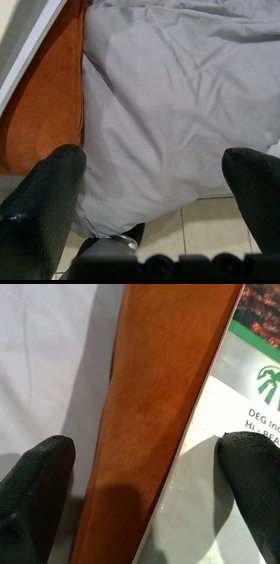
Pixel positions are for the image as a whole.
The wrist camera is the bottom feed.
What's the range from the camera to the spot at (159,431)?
10.7 centimetres
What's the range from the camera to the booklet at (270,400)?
12.2 centimetres
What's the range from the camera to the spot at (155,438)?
10.6 centimetres
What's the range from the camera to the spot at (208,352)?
12.3 centimetres
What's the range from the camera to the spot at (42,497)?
6.7 centimetres
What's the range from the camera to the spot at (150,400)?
11.5 centimetres
